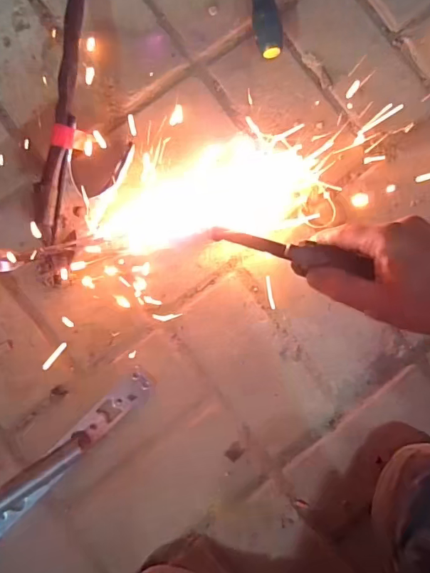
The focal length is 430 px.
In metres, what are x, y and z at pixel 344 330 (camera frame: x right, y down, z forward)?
(0.141, 0.048, 0.475)

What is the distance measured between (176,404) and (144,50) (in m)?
0.38

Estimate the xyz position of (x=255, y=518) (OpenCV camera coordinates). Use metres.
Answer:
(0.043, 0.246, 0.468)

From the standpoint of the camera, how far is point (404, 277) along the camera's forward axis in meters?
0.29

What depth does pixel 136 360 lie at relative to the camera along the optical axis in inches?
18.09

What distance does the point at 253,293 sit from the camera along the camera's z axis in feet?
1.54

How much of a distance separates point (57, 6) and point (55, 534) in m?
0.56

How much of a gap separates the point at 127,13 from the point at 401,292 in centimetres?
40.3

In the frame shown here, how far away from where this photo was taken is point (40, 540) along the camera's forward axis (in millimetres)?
460

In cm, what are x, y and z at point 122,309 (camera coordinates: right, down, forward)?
(-9.9, 2.4, 45.6)

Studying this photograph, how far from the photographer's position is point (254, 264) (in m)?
0.47

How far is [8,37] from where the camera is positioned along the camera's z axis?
44.1 cm

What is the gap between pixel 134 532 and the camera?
18.21 inches

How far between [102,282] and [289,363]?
219mm

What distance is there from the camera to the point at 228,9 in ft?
1.52

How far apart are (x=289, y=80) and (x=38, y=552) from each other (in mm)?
573

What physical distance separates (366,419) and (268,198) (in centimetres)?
26.5

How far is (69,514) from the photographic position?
460mm
